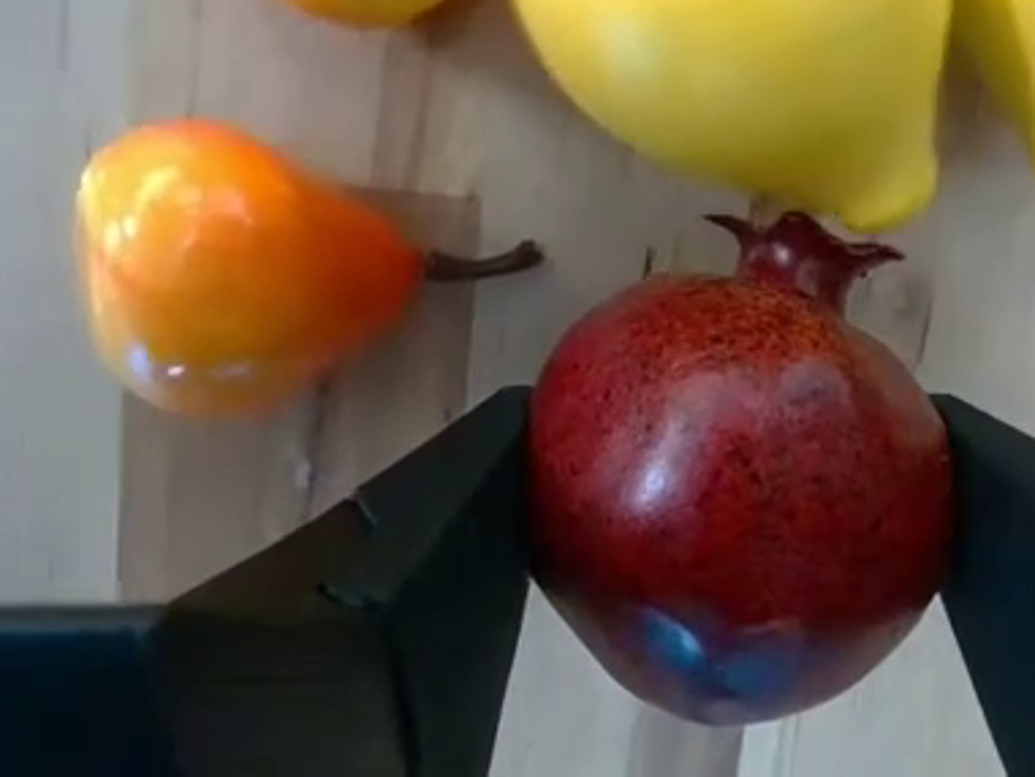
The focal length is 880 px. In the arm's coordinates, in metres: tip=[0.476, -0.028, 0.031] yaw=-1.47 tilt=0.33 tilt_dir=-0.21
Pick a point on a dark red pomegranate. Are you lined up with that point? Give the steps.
Dark red pomegranate: at (740, 506)
Going straight down, the gripper lands at: (733, 448)
Error right in the image: about -0.006 m
Error up in the image: about 0.003 m
Image right, in the arm's axes = (cos(yaw), sin(yaw)) = (cos(-1.47), sin(-1.47)) = (0.101, -0.995)
Image up, in the arm's axes = (-sin(yaw), cos(yaw)) = (0.995, 0.101)
Move = error right * image right + error up * image up = -0.006 * (0.101, -0.995) + 0.003 * (0.995, 0.101) = (0.002, 0.006) m
Goal = tip + move = (0.476, -0.028) + (0.002, 0.006) = (0.478, -0.022) m
Distance to move = sqrt(0.002^2 + 0.006^2) = 0.006 m
Lined up (within 0.02 m)? 0.006 < 0.02, so yes
